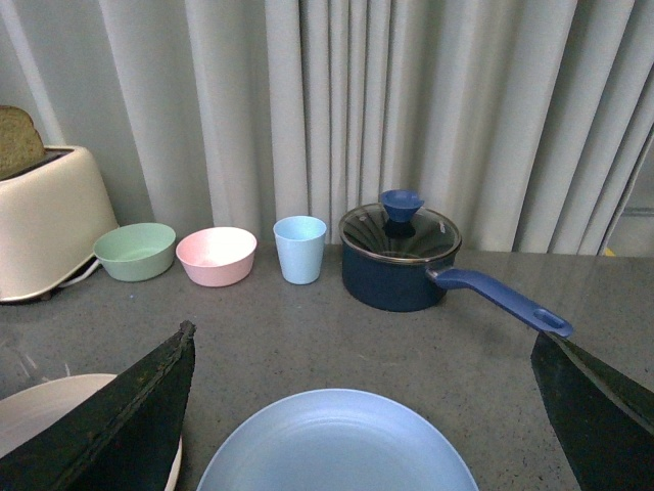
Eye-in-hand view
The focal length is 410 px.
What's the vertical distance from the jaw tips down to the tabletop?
27.7 cm
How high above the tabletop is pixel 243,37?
32.3 cm
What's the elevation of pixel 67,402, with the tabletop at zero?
1.9 cm
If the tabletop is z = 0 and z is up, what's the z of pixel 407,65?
29.3 cm
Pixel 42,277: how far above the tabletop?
3.7 cm
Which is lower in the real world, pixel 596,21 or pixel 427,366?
Pixel 427,366
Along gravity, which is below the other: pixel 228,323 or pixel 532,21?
Pixel 228,323
